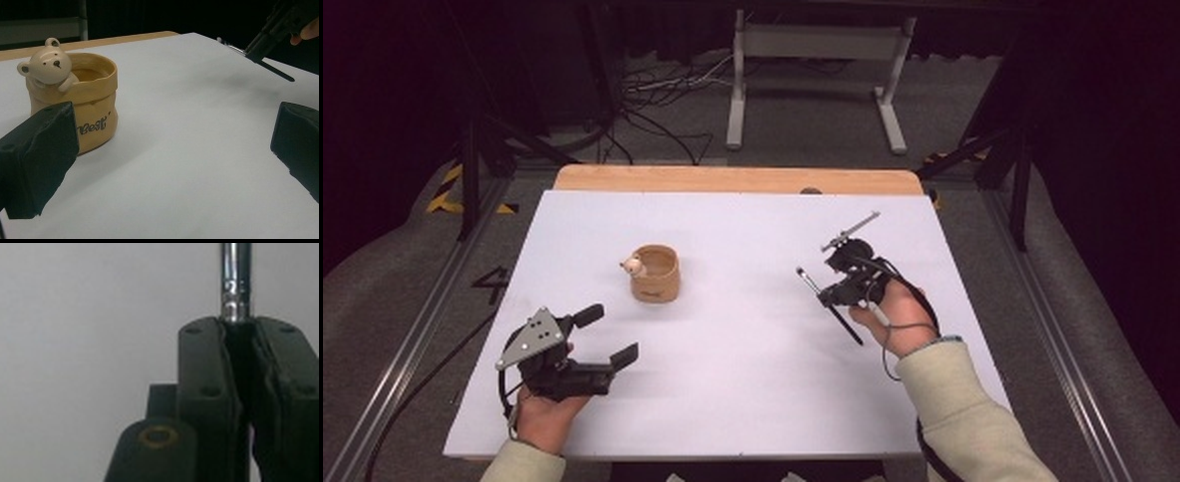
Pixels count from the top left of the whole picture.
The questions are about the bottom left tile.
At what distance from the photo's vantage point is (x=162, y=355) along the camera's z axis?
0.554ft

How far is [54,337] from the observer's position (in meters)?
0.175

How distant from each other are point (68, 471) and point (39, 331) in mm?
50

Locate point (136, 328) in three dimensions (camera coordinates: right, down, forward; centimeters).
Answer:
(-0.8, -1.2, 17.1)

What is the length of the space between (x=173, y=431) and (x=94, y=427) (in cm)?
10.4

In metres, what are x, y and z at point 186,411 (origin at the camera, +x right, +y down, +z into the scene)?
(0.004, 0.007, 0.075)

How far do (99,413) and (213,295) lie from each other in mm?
57

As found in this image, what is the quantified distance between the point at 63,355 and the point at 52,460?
0.119 feet

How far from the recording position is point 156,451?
0.219 feet

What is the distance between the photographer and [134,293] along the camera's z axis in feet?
0.564

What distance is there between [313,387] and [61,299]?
0.394ft

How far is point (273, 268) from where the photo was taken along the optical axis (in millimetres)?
164

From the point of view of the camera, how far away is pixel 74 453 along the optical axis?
0.171m

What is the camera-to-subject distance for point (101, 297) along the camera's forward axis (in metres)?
0.174

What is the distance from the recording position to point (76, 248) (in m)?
0.177

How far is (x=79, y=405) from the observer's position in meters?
0.172

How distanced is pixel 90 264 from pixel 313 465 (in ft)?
0.401

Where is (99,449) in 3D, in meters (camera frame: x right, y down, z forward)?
(-0.020, 0.029, 0.170)
